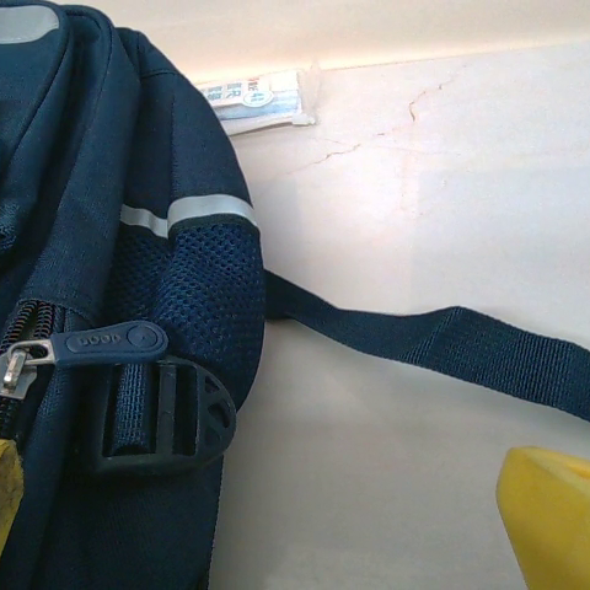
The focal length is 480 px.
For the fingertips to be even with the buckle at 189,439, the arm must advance 2.3 centimetres.
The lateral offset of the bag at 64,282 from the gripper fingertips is 5.5 centimetres to the left.
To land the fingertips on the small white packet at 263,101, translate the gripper 0.4 centimetres to the right, 3.9 centimetres up and 32.6 centimetres forward.
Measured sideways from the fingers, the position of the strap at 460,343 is 7.1 centimetres to the right.
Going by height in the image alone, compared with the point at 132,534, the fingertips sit higher.
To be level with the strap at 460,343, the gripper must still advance 7.5 centimetres.
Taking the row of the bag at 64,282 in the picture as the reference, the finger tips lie below it.
